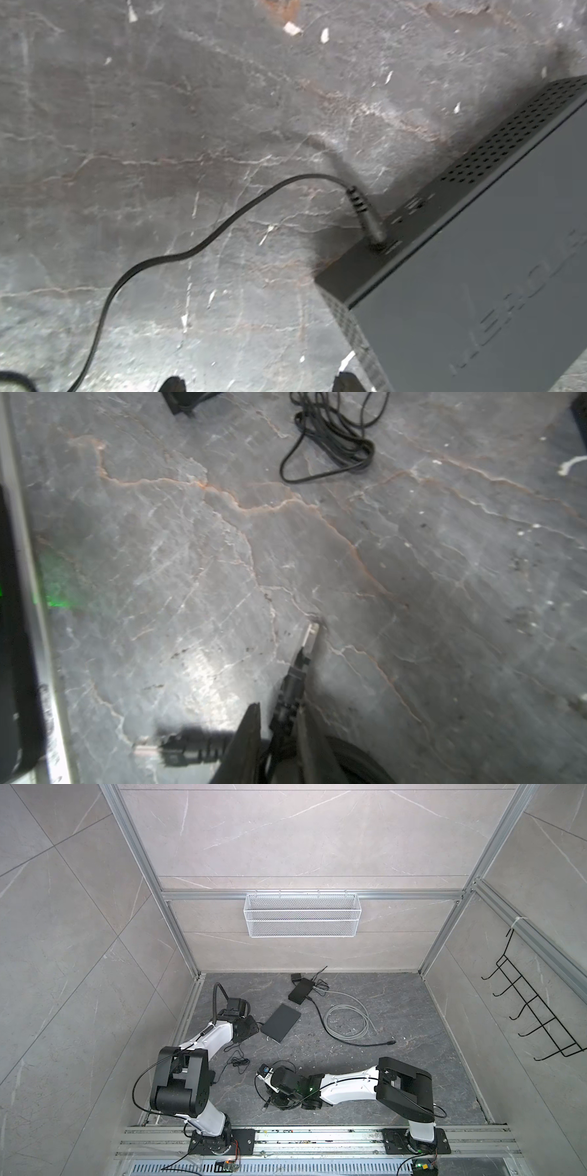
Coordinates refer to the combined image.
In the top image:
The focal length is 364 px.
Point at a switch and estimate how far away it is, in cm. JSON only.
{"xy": [499, 290], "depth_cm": 15.4}
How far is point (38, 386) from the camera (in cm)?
12.4
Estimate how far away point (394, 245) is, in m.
0.143
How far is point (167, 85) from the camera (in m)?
0.129
